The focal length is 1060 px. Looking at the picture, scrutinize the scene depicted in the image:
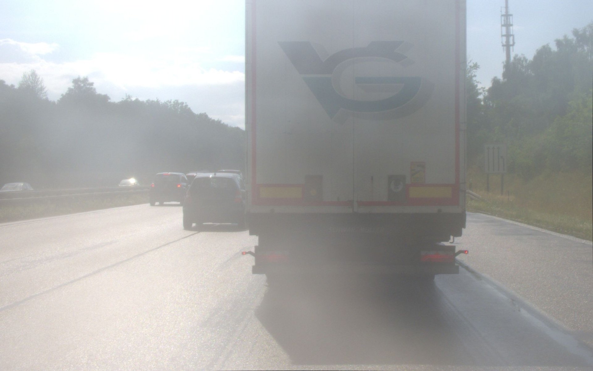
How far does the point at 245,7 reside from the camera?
11.9m

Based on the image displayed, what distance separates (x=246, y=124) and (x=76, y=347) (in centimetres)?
366

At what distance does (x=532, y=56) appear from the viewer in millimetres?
11638

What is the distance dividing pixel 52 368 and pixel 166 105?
4.33m

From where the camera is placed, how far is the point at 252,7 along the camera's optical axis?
1195cm

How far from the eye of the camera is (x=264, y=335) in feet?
33.0

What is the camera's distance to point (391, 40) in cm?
1199

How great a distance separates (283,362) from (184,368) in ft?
2.81

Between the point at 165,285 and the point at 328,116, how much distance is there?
3554 mm

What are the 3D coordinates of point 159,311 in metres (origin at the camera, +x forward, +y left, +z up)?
(11.76, 1.50, -1.43)

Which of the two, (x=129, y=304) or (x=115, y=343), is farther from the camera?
(x=129, y=304)

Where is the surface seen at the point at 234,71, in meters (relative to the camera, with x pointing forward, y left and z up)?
(11.91, 0.68, 1.23)

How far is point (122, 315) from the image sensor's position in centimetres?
1112

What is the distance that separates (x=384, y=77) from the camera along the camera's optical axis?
12.0m

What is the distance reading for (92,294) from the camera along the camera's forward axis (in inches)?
511

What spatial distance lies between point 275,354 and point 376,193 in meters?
3.73

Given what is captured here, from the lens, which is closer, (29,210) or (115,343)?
(115,343)

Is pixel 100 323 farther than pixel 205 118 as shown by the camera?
No

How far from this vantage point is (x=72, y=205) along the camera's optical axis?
135 feet

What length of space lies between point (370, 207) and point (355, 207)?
16cm

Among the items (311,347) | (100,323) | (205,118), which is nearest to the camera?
(311,347)

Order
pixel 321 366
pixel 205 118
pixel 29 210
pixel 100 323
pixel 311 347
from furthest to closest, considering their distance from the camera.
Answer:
pixel 29 210 → pixel 205 118 → pixel 100 323 → pixel 311 347 → pixel 321 366

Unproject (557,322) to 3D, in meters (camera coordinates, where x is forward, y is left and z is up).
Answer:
(10.74, -2.67, -1.42)
